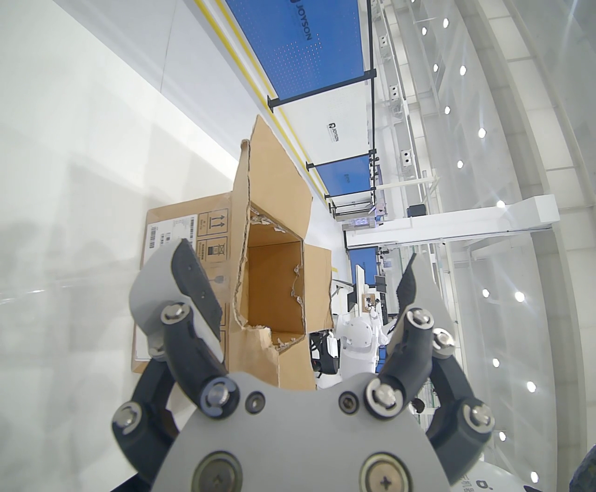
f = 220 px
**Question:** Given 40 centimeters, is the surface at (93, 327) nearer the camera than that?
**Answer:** Yes.

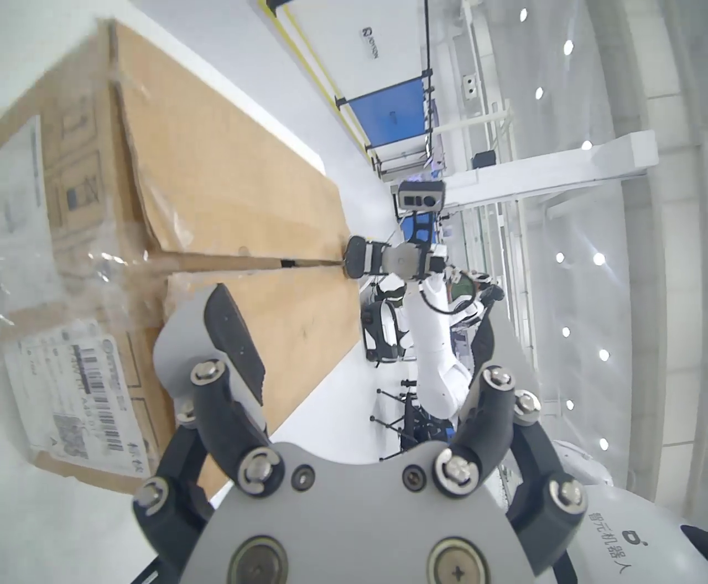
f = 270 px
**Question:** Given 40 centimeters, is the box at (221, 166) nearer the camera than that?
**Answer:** Yes.

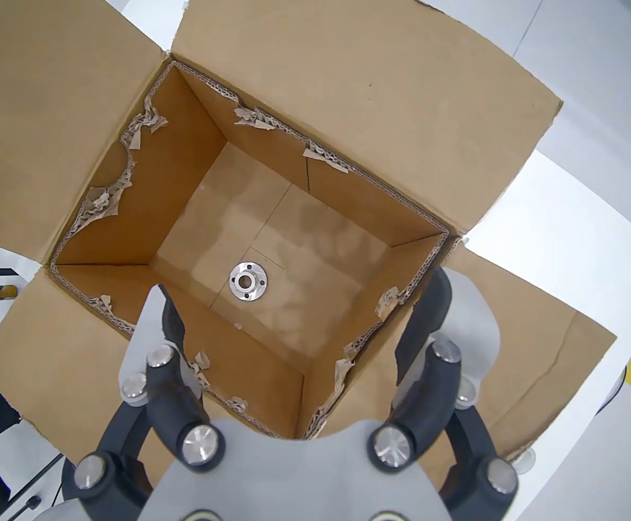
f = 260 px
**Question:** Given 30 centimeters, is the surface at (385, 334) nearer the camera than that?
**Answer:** Yes.

